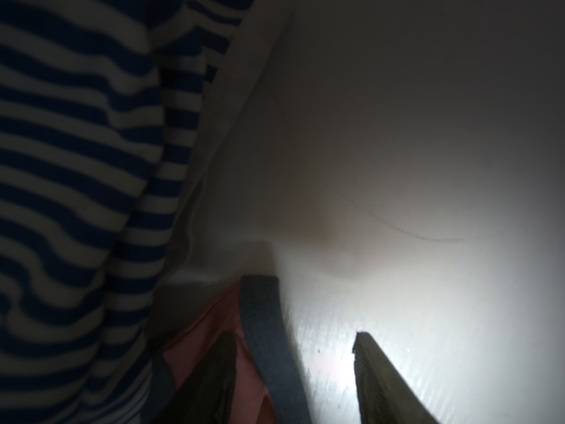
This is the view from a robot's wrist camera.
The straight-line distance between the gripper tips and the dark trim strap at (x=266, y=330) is 0.7 in.
